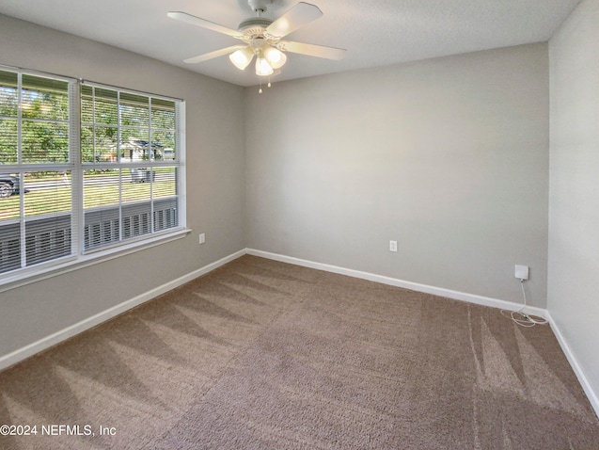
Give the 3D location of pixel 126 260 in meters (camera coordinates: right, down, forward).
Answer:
(-1.64, 0.33, 2.99)

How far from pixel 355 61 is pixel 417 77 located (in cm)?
64

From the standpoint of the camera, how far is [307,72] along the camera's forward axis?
3.55m

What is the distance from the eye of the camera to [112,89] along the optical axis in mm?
2786

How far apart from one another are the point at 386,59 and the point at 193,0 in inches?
75.1

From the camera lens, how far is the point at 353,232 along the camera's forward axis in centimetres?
378

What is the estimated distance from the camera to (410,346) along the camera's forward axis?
2.43 metres

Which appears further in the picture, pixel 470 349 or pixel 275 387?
pixel 470 349

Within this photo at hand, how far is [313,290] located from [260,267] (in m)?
0.94

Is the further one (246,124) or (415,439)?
(246,124)

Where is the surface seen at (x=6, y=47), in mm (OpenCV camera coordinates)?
(-1968, -1189, 2118)

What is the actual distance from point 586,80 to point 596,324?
1.48 m

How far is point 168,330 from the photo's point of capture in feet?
8.62

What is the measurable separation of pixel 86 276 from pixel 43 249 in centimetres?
38

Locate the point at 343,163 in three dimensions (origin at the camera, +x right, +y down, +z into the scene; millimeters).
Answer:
(523, -728, 3728)

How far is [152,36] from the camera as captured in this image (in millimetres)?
2519

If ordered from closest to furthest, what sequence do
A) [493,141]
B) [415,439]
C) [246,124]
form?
1. [415,439]
2. [493,141]
3. [246,124]

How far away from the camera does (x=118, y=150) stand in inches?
115

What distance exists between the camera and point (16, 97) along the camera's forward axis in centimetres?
220

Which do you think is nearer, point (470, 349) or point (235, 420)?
point (235, 420)

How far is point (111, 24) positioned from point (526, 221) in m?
3.73

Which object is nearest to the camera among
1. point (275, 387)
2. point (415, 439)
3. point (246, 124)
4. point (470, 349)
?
point (415, 439)

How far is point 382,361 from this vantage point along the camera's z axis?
2.25 meters
